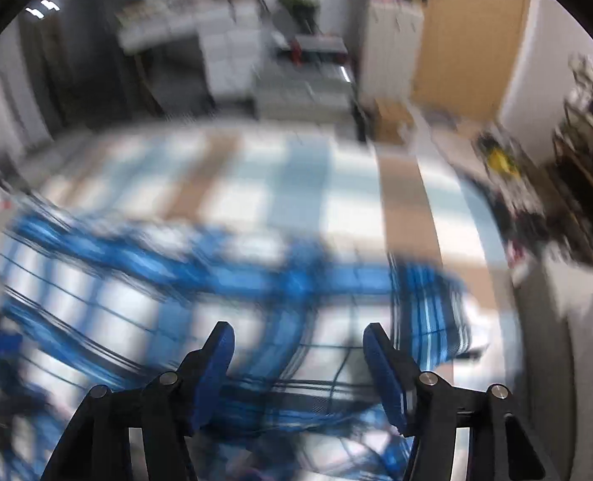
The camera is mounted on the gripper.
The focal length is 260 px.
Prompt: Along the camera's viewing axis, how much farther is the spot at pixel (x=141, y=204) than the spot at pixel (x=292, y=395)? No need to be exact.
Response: 11 centimeters.

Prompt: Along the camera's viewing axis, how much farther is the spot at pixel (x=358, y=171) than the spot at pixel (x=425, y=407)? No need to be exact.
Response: 22 centimeters.

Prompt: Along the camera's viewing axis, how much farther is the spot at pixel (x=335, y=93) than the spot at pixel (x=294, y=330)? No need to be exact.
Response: 81 centimeters.

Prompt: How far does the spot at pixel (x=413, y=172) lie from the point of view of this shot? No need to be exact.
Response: 30 centimeters.

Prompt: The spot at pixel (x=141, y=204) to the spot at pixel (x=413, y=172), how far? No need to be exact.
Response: 33 centimeters.

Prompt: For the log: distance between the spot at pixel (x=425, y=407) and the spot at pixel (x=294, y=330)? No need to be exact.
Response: 13 centimeters.

